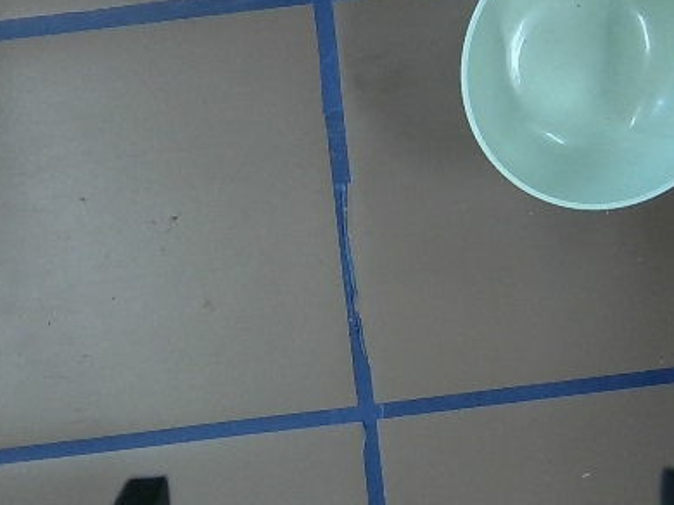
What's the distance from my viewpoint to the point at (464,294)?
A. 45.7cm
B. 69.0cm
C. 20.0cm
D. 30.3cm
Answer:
A
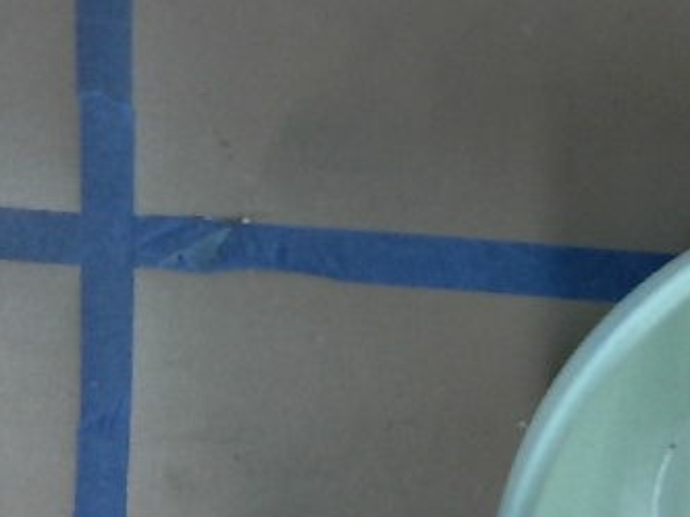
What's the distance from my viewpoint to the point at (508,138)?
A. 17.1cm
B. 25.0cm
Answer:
A
